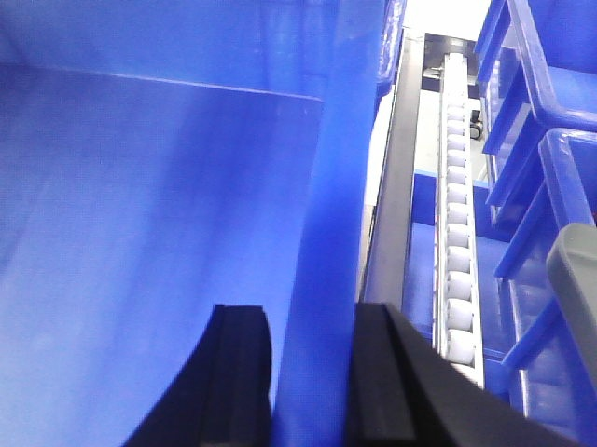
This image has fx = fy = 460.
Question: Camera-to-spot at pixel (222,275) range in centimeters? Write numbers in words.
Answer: Twenty-nine centimetres

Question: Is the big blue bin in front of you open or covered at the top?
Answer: Open

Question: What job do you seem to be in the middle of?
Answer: I seem to be reaching into or handling a blue plastic bin on a rack.

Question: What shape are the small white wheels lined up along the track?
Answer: They are round, like little disks.

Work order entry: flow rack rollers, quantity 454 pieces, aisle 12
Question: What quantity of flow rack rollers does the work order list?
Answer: The work order lists 454 pieces.

